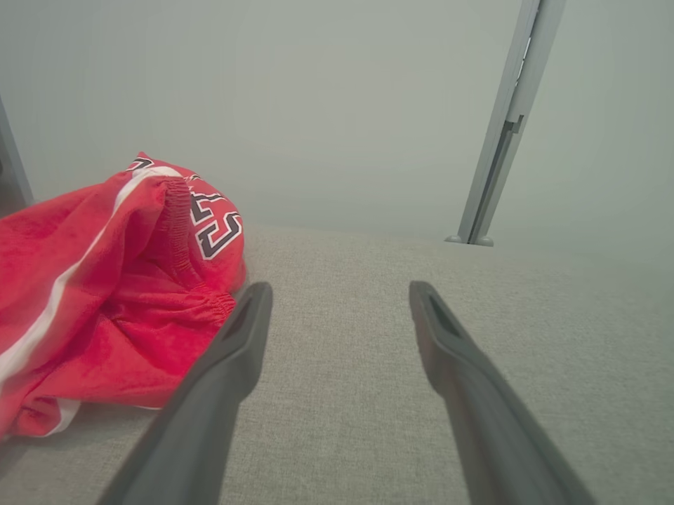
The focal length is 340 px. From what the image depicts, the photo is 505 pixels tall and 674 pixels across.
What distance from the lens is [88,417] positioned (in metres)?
0.198

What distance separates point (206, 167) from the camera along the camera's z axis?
0.730 metres

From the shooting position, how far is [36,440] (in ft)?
0.606

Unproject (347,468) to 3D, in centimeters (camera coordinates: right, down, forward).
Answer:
(0.6, 11.8, 18.0)

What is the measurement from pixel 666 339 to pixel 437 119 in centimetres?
51.2

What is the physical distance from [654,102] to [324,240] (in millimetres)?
702

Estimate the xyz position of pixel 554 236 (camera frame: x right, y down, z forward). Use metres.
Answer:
(0.499, -0.038, 0.773)

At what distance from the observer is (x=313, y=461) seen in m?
0.183

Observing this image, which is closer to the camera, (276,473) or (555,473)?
(555,473)

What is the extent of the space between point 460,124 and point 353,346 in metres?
0.565

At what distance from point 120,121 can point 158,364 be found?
0.664 m

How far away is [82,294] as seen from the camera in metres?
0.198

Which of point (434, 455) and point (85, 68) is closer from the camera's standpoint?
point (434, 455)

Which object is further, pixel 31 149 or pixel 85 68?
pixel 31 149

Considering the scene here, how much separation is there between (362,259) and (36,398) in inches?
11.23

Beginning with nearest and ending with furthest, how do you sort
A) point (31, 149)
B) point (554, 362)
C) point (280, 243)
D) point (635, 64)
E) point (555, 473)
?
point (555, 473)
point (554, 362)
point (280, 243)
point (635, 64)
point (31, 149)

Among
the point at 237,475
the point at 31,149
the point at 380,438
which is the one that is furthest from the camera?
the point at 31,149

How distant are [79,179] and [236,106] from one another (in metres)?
0.391

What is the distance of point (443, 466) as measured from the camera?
0.599 feet

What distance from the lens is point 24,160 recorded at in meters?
0.737

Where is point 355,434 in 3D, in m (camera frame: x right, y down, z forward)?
(0.011, 0.107, 0.196)

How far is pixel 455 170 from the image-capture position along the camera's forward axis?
710 millimetres

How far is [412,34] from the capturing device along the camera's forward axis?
59.9 cm
